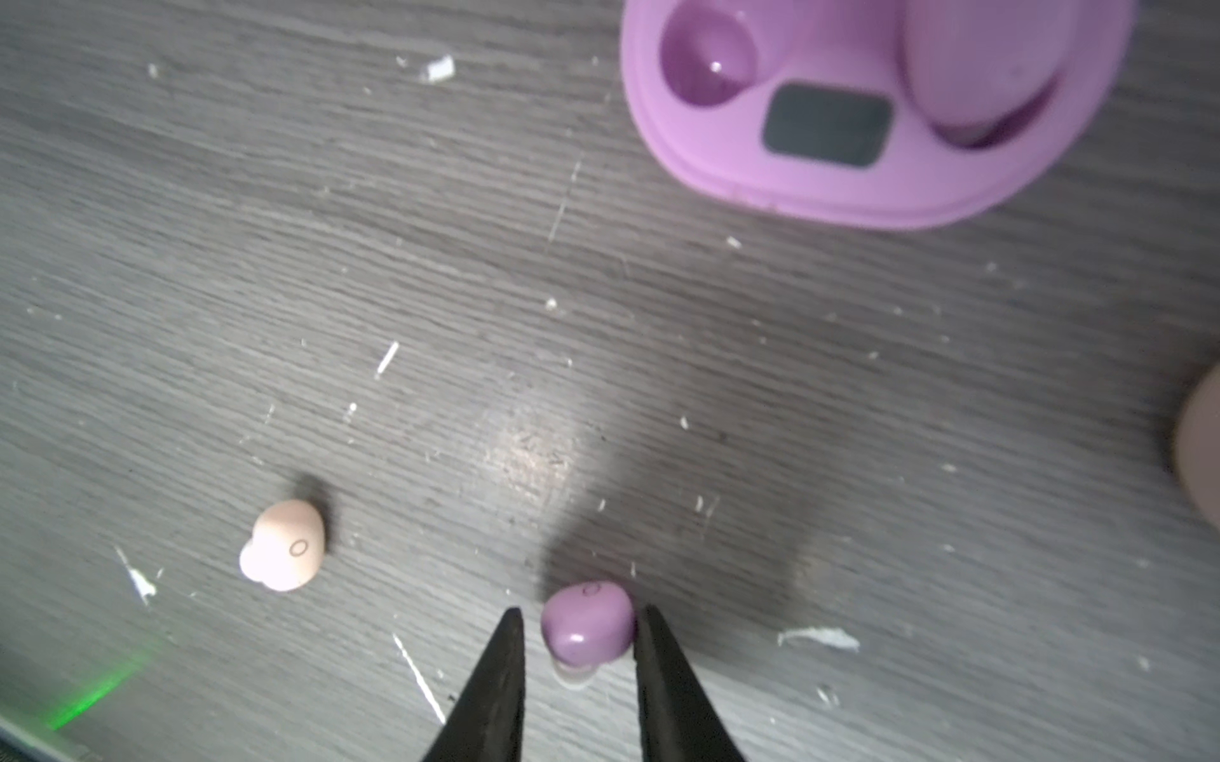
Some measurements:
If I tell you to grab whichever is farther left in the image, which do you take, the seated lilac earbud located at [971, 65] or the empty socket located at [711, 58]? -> The empty socket.
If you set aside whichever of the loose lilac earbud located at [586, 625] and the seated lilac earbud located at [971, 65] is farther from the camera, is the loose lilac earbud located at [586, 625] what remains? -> No.
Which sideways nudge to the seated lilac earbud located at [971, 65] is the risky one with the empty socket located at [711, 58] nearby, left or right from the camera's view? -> Left.
